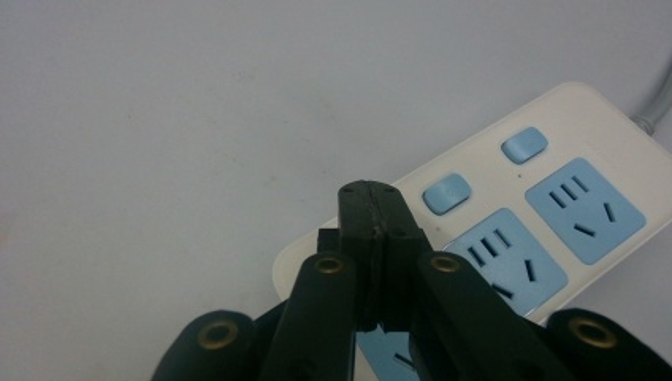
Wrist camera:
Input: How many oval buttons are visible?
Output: Two oval buttons are visible.
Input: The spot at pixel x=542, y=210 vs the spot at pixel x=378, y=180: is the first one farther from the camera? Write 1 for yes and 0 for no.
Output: 0
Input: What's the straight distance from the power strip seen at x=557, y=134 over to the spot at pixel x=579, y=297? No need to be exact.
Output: 7 centimeters
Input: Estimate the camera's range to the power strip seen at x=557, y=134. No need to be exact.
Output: 15 centimeters
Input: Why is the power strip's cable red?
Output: It isn't red; the cable is grey.
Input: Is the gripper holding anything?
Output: No, its fingers are closed together with nothing visible between them.
